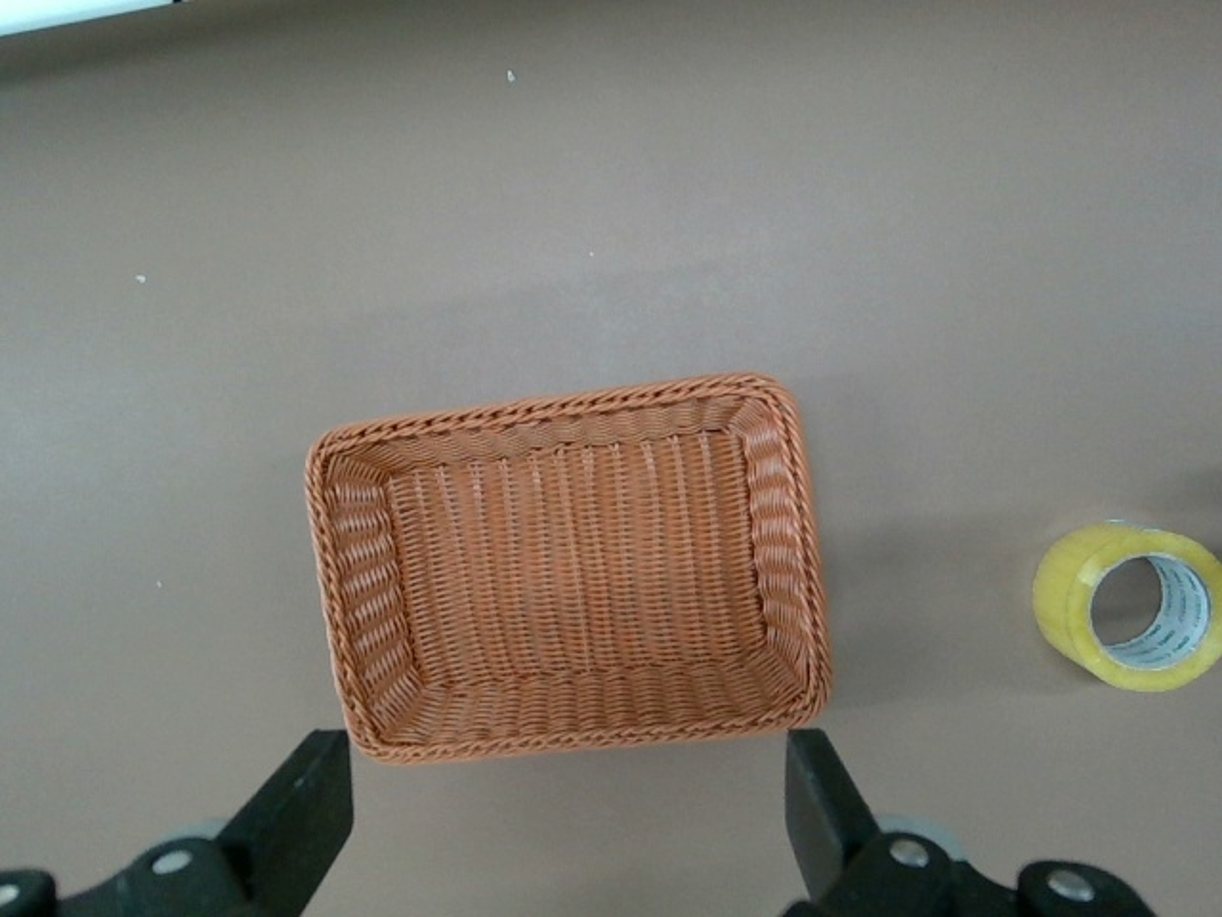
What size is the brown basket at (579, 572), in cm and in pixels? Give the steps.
Physical span ≈ 33.1 cm
Opposite edges: (326, 607), (816, 543)
Span in pixels = √((816 − 326)² + (607 − 543)²) = 494 px
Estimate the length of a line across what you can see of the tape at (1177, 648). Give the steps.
Physical span ≈ 11.4 cm
Opposite edges: (1127, 524), (1127, 688)
Span in pixels = 688 − 524 = 164 px
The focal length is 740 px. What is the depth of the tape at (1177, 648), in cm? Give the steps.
Depth = focal length × physical span / span in pixels = 740 × 11.4 / 164 = 51.4 cm
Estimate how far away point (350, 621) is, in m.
0.509
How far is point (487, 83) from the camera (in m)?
0.535
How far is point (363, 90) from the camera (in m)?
0.542
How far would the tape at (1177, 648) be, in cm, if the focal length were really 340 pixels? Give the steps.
Depth = focal length × physical span / span in pixels = 340 × 11.4 / 164 = 23.6 cm
